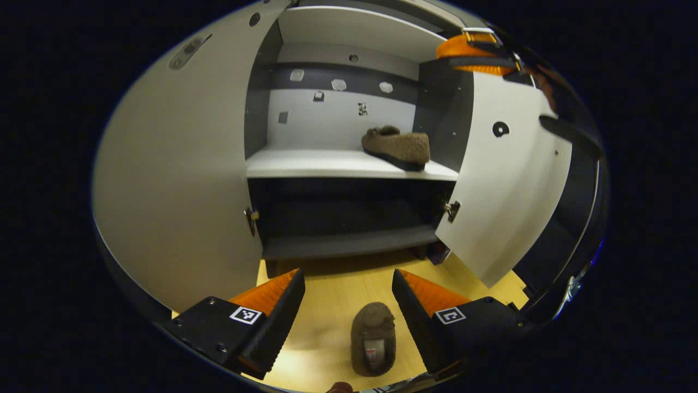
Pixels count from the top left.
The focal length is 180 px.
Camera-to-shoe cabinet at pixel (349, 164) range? Roughly 13.0 inches
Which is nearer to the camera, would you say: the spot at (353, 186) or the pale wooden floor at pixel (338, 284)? The pale wooden floor at pixel (338, 284)
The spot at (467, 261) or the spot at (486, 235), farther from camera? The spot at (467, 261)
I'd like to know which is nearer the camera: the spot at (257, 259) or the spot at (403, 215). The spot at (257, 259)
